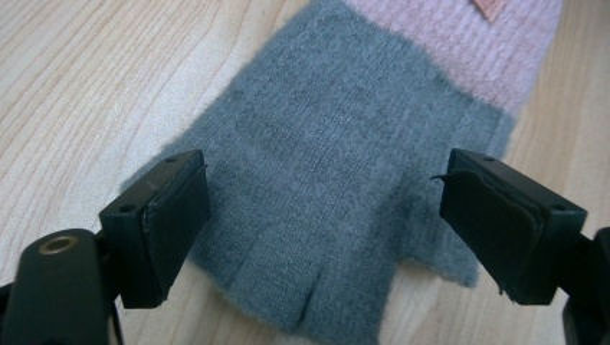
Q1. Give me the difference in range between the glove seen at [338, 173] and the point at [551, 288], the first being farther. Report lengths in centimetres.
A1. Depth difference is 3.9 cm.

Q2. By what amount is the point at [259, 213] deeper than the point at [528, 263], in centimetres?
A2. Just about 3.3 cm.

Q3. From where this photo was taken, how far away is the point at [314, 200], in centimetres?
A3. Its depth is about 10.2 cm.

Q4. How far is the point at [268, 329] from where the picture was taken, in centimetres?
A4. It's roughly 10.8 cm from the lens.

Q5. What's the camera's distance to the point at [33, 212], in centimetres?
A5. Maybe 10.6 cm.

Q6. Give me the range from the camera to the point at [202, 120]. Report lengths in centimetres.
A6. It's about 11.2 cm away.

